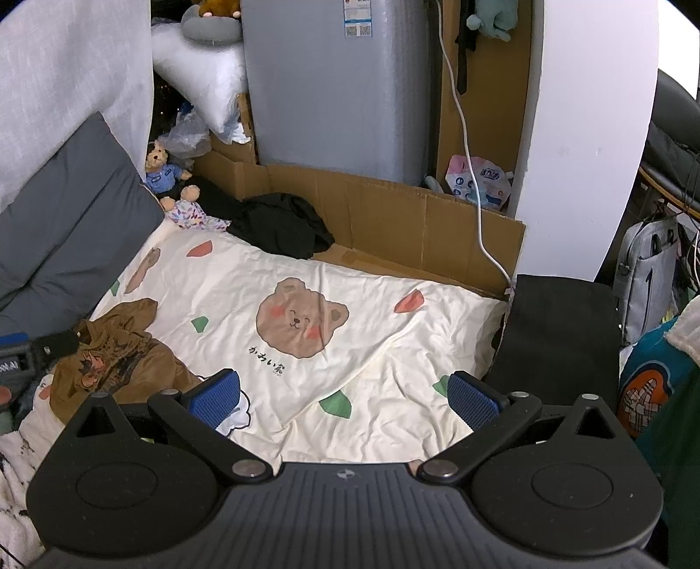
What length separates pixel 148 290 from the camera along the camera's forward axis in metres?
0.808

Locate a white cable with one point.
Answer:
(473, 175)

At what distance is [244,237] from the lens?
3.065 feet

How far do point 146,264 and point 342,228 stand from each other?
0.596 m

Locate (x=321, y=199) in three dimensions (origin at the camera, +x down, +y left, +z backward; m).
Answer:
(-0.274, 0.071, -0.902)

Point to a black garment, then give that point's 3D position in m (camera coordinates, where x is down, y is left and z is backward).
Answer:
(280, 228), at (-0.190, 0.183, -0.889)

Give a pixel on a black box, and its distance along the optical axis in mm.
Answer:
[556, 337], 509 mm

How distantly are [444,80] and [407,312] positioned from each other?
672 millimetres

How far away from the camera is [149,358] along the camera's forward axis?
1.972 feet

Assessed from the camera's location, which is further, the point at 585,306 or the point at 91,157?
the point at 91,157

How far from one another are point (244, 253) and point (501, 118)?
0.836 metres

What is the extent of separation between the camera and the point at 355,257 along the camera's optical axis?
91.6 cm

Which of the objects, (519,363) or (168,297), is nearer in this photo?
(519,363)

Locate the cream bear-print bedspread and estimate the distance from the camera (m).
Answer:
(306,272), 0.837 m

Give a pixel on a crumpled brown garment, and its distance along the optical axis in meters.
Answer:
(114, 363), 0.577 meters

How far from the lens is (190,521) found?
1.53 inches

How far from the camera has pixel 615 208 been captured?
0.478 metres

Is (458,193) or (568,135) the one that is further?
(458,193)

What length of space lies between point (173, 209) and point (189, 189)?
97 millimetres

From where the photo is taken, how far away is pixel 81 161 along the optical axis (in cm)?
63.4

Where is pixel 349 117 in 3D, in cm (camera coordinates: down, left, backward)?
(-45.1, -0.8, -73.8)

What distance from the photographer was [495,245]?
0.675 m
